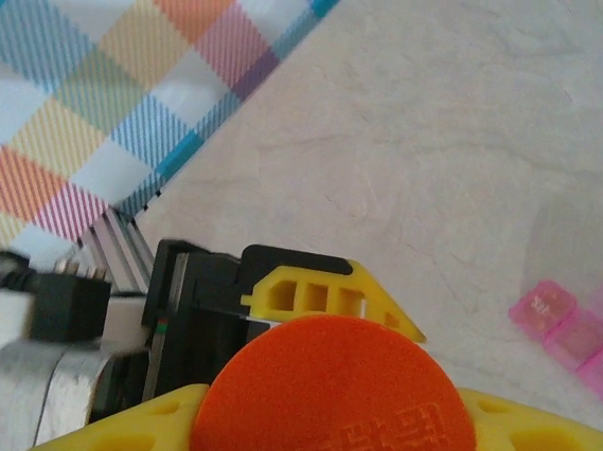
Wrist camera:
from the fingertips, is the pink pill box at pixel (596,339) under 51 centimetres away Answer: yes
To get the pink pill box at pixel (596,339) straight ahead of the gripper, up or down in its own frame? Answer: down
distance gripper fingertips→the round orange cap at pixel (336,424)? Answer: 2 centimetres
